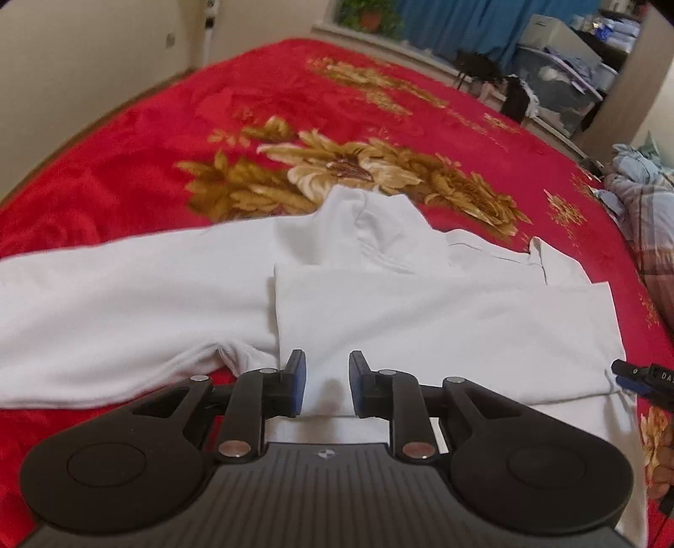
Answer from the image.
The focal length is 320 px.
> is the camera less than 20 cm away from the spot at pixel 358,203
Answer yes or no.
no
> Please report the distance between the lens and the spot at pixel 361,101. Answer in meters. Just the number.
0.582
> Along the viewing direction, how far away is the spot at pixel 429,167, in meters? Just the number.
0.448
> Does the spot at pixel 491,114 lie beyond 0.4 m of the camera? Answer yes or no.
yes
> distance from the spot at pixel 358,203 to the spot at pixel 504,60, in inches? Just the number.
100.0
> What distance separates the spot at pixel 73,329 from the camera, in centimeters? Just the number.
14.7
